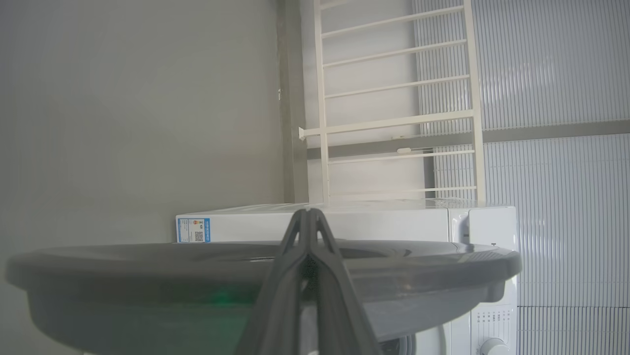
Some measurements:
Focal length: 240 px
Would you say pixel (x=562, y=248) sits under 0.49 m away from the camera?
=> Nope.
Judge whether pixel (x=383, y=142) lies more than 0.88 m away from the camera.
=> Yep.
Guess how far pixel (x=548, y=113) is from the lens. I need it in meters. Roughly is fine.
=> Pixel (x=548, y=113) is at a depth of 1.2 m.
